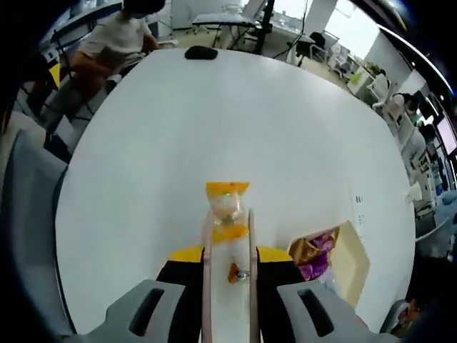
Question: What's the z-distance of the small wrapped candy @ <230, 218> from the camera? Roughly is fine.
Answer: roughly 0.17 meters

